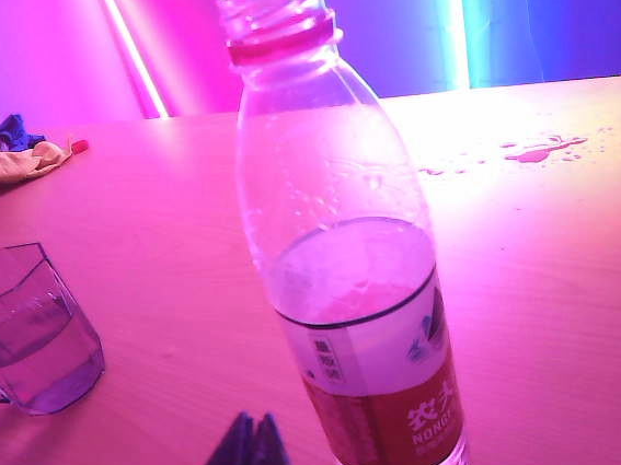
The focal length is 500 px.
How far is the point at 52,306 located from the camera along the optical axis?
0.326 metres

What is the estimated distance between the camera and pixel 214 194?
60.5 cm

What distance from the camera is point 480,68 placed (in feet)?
5.758

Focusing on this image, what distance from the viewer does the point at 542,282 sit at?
1.095ft

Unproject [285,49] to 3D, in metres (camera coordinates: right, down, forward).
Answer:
(-0.007, -0.051, 0.140)

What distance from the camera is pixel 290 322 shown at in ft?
0.572

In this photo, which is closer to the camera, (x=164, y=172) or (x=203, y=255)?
(x=203, y=255)

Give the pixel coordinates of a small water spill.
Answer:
(538,152)

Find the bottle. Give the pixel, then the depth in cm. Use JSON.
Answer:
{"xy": [354, 299], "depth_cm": 16.3}

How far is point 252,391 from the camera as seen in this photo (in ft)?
1.051

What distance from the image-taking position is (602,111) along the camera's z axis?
0.512m

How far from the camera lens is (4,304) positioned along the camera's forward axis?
0.304m

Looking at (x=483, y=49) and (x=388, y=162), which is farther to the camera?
(x=483, y=49)

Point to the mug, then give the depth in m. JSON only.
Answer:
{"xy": [25, 330], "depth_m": 0.317}

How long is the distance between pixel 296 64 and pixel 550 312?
247mm

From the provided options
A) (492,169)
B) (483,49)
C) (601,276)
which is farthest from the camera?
(483,49)

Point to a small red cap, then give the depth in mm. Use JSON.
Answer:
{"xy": [80, 146], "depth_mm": 927}

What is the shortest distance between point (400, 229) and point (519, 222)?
267mm

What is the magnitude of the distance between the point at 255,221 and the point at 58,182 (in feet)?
2.501

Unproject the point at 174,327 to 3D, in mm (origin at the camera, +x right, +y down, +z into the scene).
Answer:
(-110, 77, 400)

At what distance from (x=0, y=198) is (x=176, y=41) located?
1.635 meters
